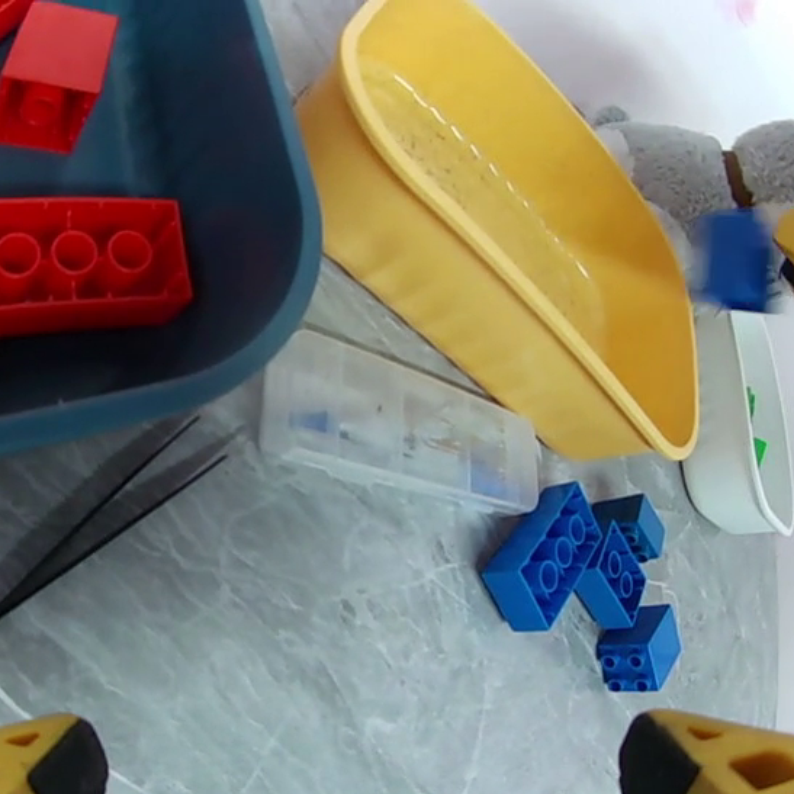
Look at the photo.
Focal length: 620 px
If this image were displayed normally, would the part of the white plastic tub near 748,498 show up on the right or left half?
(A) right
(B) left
A
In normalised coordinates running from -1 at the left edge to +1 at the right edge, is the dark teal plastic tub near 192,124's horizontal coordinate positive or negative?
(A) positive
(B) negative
B
